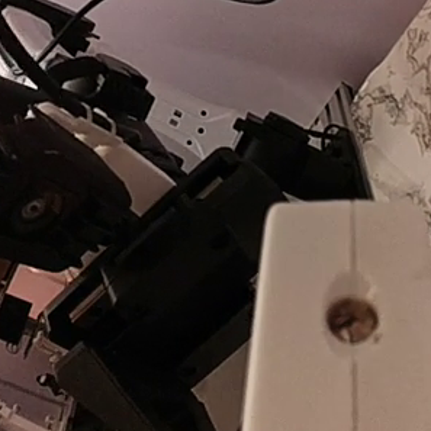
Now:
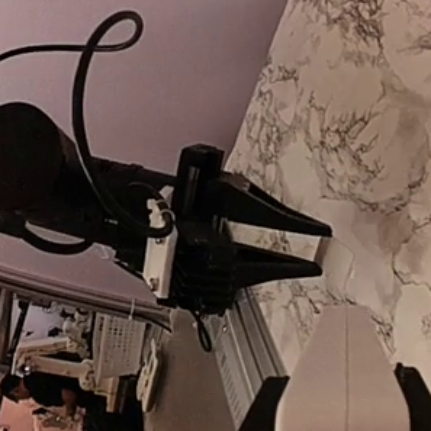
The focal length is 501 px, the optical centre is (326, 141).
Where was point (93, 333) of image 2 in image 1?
hidden
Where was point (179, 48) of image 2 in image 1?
out of view
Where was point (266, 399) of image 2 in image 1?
on the gripper
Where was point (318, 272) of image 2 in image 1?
moved
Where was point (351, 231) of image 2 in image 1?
out of view
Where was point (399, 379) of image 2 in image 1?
on the gripper
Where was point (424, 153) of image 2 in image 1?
out of view
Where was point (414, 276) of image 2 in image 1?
out of view
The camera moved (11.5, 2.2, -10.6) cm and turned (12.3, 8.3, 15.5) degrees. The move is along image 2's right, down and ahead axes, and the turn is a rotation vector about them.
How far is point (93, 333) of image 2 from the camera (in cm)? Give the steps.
In image 1: hidden, so can't triangulate
Depth by eye: about 120.2 cm
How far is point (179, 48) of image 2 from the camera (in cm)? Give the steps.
In image 1: out of view, so can't triangulate
Depth by eye: about 76.3 cm
